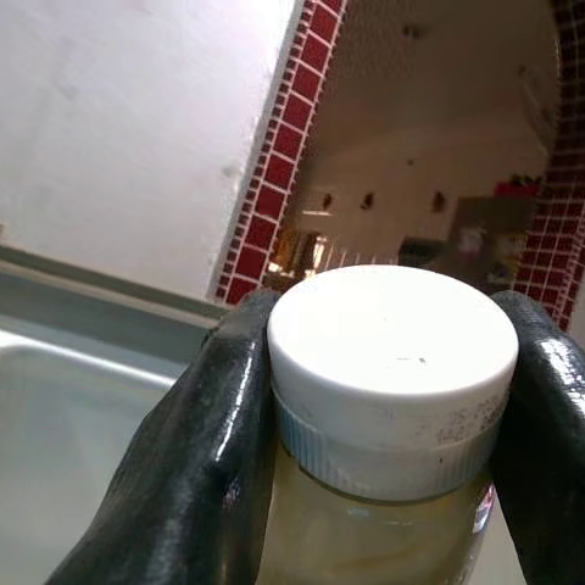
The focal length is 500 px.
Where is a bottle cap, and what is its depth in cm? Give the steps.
Pixel: (393, 358)
Edges: (273, 383), (508, 383)
Size in the image = 508 − 273 = 235 px
Physical size ≈ 3.2 cm
Depth = focal length × physical size ÷ size in the image = 500 × 3.2 ÷ 235 = 6.8 cm
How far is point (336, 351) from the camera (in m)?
0.067
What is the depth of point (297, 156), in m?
0.858
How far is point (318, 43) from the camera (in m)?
0.853
